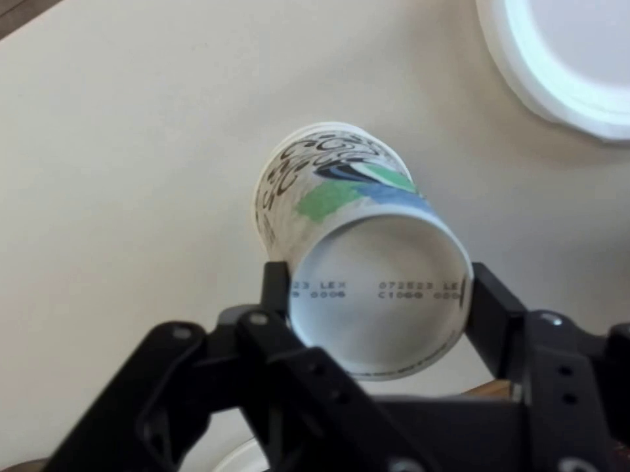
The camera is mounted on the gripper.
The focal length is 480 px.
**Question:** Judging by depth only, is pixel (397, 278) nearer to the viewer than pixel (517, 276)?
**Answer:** yep

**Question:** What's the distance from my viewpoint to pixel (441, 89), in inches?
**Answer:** 12.0

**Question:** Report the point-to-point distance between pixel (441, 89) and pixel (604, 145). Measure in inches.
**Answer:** 4.7

